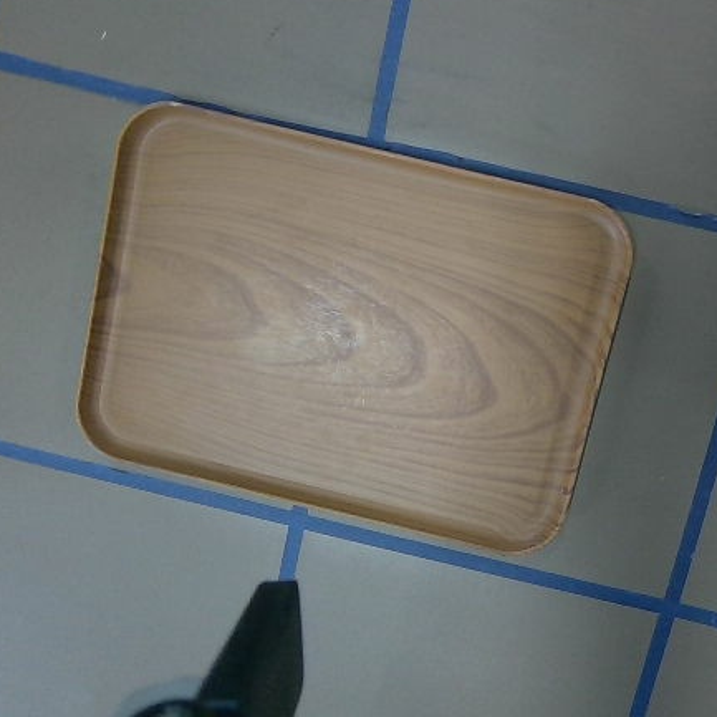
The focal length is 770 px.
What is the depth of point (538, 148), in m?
0.452
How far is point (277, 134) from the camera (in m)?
0.457
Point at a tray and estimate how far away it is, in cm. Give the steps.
Position in the image: (341, 327)
Endpoints: (100, 271), (596, 387)
Span in the image = sqrt((596 - 100)**2 + (387 - 271)**2) = 509 px
Physical span ~ 31.3 cm
Depth = focal length * physical span / span in the image = 770 * 31.3 / 509 = 47.3 cm
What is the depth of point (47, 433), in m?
0.493
